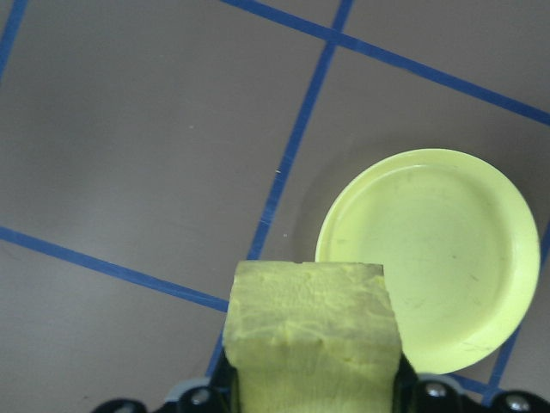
Depth of the spot at pixel 385,18 from the viewer? Answer in cm. Just the number.

32.4

Pick the farther one: the spot at pixel 238,305 or the spot at pixel 306,218.

spot at pixel 306,218

please estimate depth for the spot at pixel 13,273
Answer in cm. Just the number.

32.0

Check: the spot at pixel 418,197 nearer than 19 centimeters to camera? Answer yes or no.

No

Estimate the true distance between the spot at pixel 385,18 and the spot at pixel 420,145. Answer in cm. Just the number.

10.8

